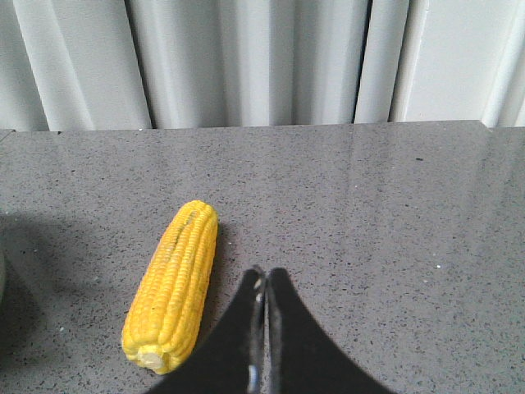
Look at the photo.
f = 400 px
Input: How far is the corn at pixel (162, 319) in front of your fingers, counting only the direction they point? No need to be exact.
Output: approximately 12 cm
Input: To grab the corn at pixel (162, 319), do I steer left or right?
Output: left
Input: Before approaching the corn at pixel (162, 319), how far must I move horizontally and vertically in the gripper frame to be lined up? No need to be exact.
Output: left 7 cm and down 10 cm
